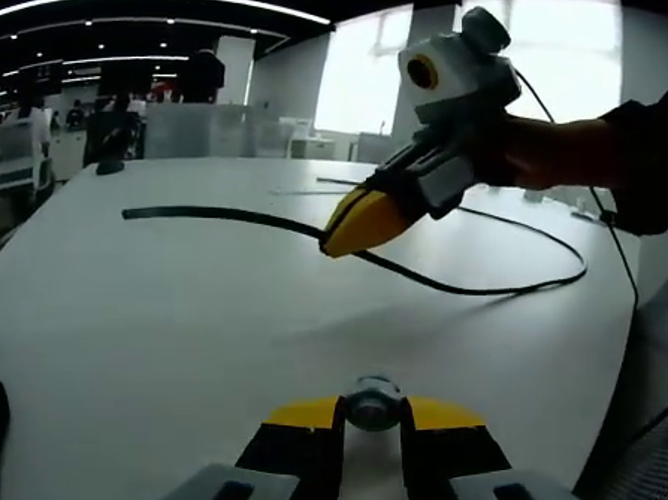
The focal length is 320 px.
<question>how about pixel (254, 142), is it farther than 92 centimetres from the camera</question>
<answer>yes</answer>
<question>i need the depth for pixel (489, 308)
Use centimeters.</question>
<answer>26.7 centimetres</answer>
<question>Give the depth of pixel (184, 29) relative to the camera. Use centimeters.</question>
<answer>465.9 centimetres</answer>
